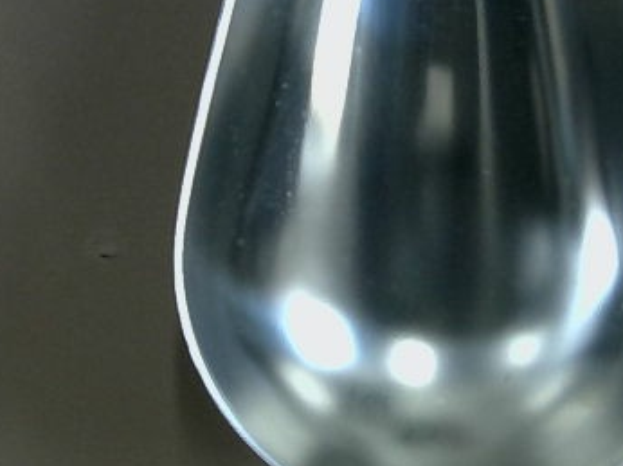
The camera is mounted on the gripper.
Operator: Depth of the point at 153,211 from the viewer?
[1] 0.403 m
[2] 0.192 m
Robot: [2]
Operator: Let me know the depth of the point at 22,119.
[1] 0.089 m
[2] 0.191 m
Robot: [2]
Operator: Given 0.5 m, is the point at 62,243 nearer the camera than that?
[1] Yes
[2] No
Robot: [1]
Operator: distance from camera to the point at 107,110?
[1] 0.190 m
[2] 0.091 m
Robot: [1]
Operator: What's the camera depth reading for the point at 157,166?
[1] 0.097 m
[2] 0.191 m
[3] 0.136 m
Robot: [2]
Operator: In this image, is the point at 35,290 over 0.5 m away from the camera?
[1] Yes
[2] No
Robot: [2]
